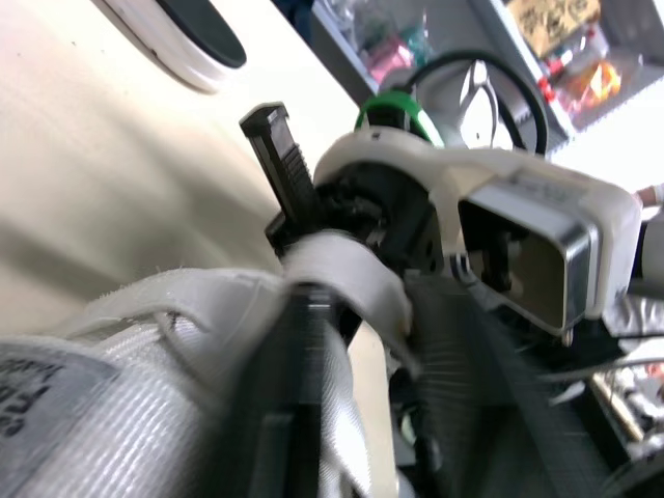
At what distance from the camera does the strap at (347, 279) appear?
8.8 centimeters
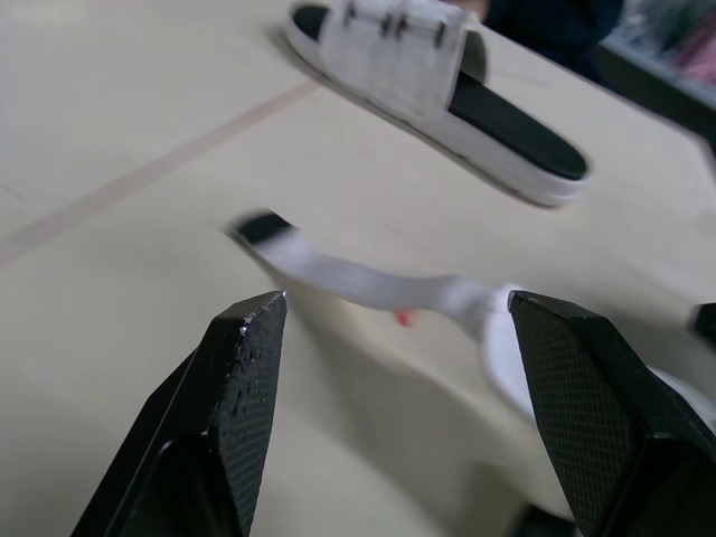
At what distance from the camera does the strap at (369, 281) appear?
17.4 centimeters
